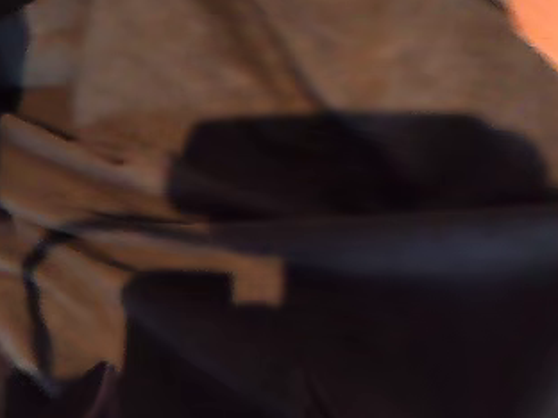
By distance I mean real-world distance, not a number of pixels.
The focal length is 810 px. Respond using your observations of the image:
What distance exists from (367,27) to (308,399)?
5.53 inches

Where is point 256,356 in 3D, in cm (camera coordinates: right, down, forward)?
(-0.6, 4.0, 22.1)

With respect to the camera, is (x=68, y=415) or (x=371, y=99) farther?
(x=371, y=99)

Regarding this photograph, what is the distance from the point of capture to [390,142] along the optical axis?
0.225 m

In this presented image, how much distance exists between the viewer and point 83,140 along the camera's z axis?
244 millimetres

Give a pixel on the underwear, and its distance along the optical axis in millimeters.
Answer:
(326, 56), 230 millimeters

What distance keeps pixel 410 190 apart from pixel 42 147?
11.0 cm

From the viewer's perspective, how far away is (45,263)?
0.795 feet

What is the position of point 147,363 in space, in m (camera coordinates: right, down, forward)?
(-0.038, 0.045, 0.231)

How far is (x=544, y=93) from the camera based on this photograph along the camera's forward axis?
0.227 meters

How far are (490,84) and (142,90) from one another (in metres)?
0.098

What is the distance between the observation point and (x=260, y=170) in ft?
0.768

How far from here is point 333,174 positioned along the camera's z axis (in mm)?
231

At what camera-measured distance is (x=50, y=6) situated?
24.4 cm

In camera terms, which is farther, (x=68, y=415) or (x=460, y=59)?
(x=460, y=59)

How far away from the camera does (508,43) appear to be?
230 mm

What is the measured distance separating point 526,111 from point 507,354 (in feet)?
0.211

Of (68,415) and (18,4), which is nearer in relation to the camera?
(68,415)
